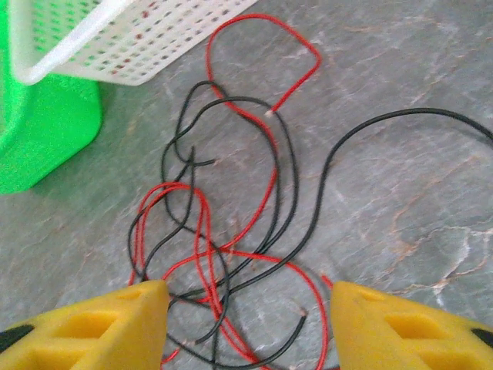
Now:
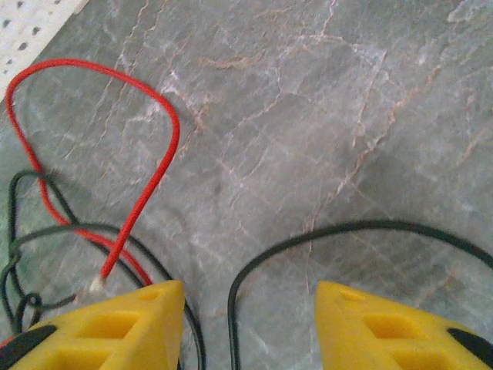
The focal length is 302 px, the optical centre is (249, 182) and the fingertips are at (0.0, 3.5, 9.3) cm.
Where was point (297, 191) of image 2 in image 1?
[384, 103]
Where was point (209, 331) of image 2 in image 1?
[304, 188]
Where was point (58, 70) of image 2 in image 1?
[243, 25]
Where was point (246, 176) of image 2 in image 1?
[353, 93]
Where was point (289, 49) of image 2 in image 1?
[398, 23]
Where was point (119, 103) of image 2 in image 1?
[280, 47]
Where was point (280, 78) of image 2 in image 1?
[389, 39]
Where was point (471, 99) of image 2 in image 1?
out of view
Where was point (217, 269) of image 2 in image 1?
[320, 147]
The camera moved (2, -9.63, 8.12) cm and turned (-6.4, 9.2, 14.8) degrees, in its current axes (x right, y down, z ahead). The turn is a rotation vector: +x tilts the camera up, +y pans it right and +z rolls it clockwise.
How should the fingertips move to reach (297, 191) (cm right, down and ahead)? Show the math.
In image 1: (384, 103)
Lens distortion: small
Corrected for the turn = (384, 103) rotated by (6.4, -9.2, -14.8) degrees = (306, 45)
Disparity in y = 45 - 191 = -146 px
Pixels from centre = 45 - 182 = -137 px
Depth = (focal length * move down - pixels from centre * move ahead) / disparity = (302 * (-9.63) - (-137) * 8.12) / (-146) = (-2908.26 - (-1112.44)) / (-146) = -1795.82 / (-146) = 12.3 cm
Right of the camera = (x - centre x) * depth / focal length = (297 - 249) * 12.3 / 302 = 2.0 cm
Down from the camera = (y - centre y) * depth / focal length = (191 - 182) * 12.3 / 302 = 0.4 cm
Offset = (right, down, depth) - fingertips = (2.0, 0.4, 12.3) - (0.0, 3.5, 9.3) = (2.0, -3.1, 3.0) cm
Between the fingers? no
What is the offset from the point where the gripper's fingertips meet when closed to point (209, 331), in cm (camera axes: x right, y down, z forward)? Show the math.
In image 1: (304, 188)
Lens distortion: small
Corrected for the turn = (304, 188) rotated by (6.4, -9.2, -14.8) degrees = (251, 147)
Disparity in y = 147 - 331 = -184 px
Pixels from centre = 147 - 182 = -35 px
Depth = (focal length * move down - pixels from centre * move ahead) / disparity = (302 * (-9.63) - (-35) * 8.12) / (-184) = (-2908.26 - (-284.2)) / (-184) = -2624.06 / (-184) = 14.3 cm
Right of the camera = (x - centre x) * depth / focal length = (209 - 249) * 14.3 / 302 = -1.9 cm
Down from the camera = (y - centre y) * depth / focal length = (331 - 182) * 14.3 / 302 = 7.1 cm
Offset = (right, down, depth) - fingertips = (-1.9, 7.1, 14.3) - (0.0, 3.5, 9.3) = (-1.9, 3.6, 5.0) cm
Between the fingers? no
